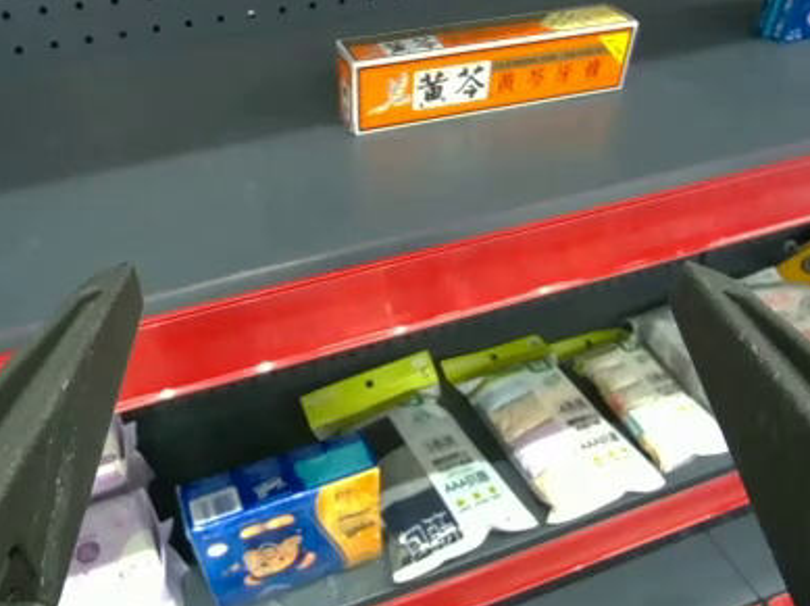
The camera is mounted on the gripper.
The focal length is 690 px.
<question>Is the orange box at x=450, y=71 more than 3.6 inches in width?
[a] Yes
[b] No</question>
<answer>[b] No</answer>
